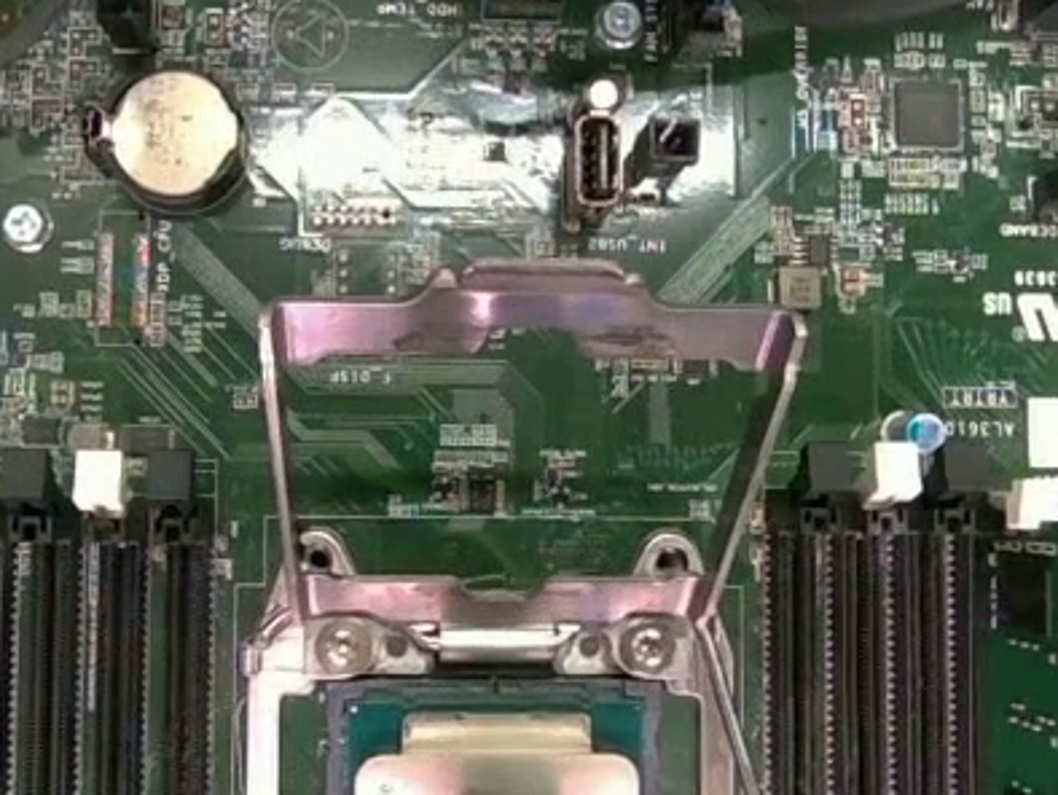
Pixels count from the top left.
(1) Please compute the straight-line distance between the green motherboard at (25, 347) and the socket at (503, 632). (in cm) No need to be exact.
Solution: 9 cm.
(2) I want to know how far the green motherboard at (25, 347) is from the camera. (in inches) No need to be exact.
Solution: 7 in.
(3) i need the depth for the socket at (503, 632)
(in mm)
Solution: 163 mm.
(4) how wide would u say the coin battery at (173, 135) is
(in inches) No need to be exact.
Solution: 1 in.
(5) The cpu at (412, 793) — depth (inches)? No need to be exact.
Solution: 6 in.
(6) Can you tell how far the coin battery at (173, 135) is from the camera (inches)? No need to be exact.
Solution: 6 in.
